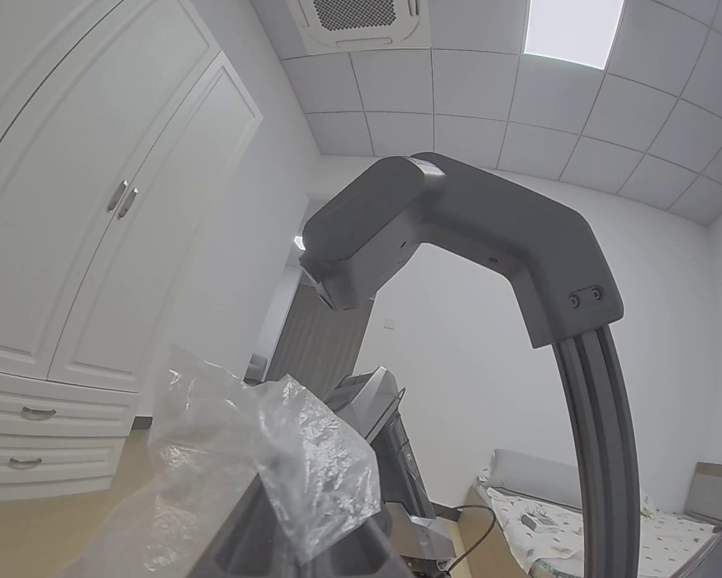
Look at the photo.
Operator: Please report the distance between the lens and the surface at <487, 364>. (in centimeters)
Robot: ~225.0 centimeters
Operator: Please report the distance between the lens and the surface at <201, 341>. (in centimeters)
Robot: ~196.4 centimeters
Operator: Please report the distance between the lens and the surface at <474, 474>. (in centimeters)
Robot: ~198.9 centimeters
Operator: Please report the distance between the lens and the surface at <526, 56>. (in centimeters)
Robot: ~163.2 centimeters
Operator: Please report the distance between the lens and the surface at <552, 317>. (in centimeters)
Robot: ~18.4 centimeters
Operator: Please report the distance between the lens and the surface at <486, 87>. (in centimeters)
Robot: ~196.1 centimeters
